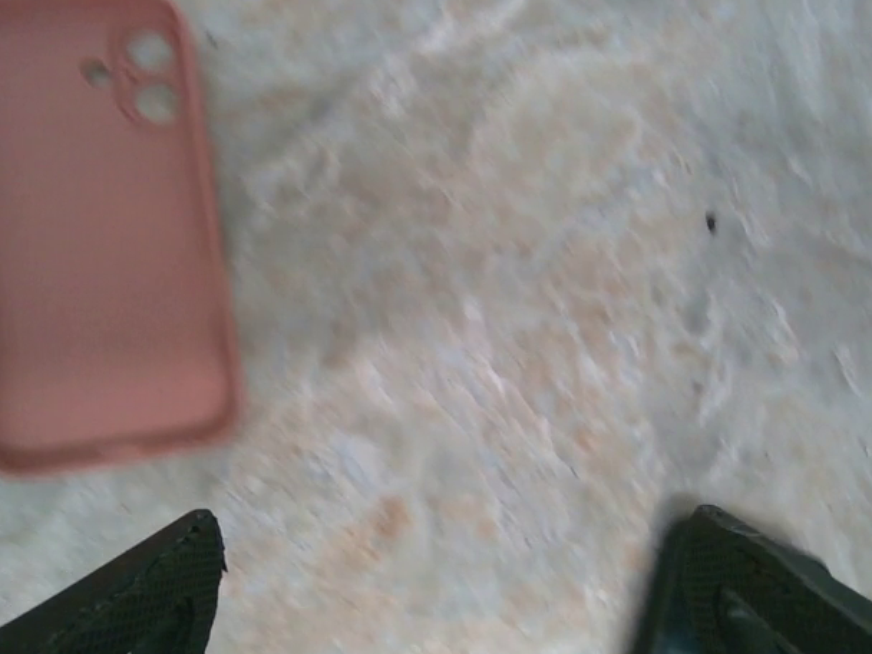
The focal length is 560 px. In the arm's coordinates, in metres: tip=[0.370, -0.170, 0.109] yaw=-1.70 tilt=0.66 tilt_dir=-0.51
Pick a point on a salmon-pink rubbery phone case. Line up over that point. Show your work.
Salmon-pink rubbery phone case: at (96, 243)
Spot straight below the gripper: (370, 478)
Error right in the image ≈ -0.089 m
Error up in the image ≈ 0.076 m
Image right, in the arm's axes = (cos(yaw), sin(yaw)) = (cos(-1.70), sin(-1.70)) = (-0.129, -0.992)
Image up, in the arm's axes = (-sin(yaw), cos(yaw)) = (0.992, -0.129)
Move = error right × image right + error up × image up = -0.089 × (-0.129, -0.992) + 0.076 × (0.992, -0.129) = (0.087, 0.078) m
New position = tip + move = (0.370, -0.170) + (0.087, 0.078) = (0.457, -0.092) m
Length of the move = √(0.087² + 0.078²) = 0.117 m
Lined up to begin with (within 0.02 m)? 0.117 ≥ 0.02, so no
